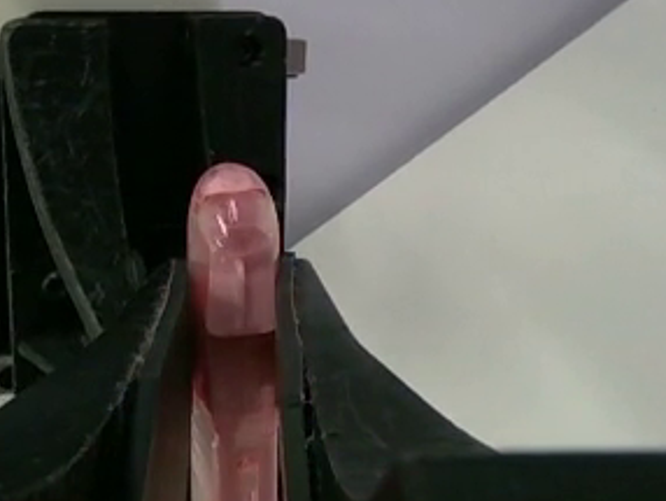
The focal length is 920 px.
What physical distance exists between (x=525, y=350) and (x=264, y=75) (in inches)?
14.70

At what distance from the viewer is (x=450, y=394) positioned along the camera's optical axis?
1.816 feet

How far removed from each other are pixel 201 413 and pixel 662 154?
0.516 metres

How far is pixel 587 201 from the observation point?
0.605 meters

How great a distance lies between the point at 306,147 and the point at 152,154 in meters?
0.604

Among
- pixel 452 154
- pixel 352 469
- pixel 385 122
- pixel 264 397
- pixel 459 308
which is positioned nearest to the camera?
pixel 352 469

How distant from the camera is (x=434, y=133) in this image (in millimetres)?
812

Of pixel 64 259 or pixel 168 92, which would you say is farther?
pixel 168 92

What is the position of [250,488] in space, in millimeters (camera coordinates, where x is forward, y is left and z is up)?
(149, 13, -37)

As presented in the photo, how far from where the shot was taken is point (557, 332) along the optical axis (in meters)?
0.541

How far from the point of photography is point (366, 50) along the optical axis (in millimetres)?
762

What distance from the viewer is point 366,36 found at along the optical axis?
756 mm

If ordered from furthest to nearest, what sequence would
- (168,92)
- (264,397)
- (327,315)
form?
(168,92) → (264,397) → (327,315)

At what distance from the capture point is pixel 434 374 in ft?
1.878

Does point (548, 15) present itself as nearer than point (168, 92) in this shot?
No

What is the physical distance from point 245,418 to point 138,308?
3.0 cm

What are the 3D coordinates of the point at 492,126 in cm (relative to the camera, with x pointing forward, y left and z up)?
(73.6, -12.6, 9.9)

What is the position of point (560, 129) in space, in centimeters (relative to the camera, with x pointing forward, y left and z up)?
(68.0, -16.5, 8.9)

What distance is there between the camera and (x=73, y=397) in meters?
0.092

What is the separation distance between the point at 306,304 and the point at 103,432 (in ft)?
0.146

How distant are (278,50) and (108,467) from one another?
146mm

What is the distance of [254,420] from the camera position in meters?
0.143

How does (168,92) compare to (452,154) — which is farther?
(452,154)
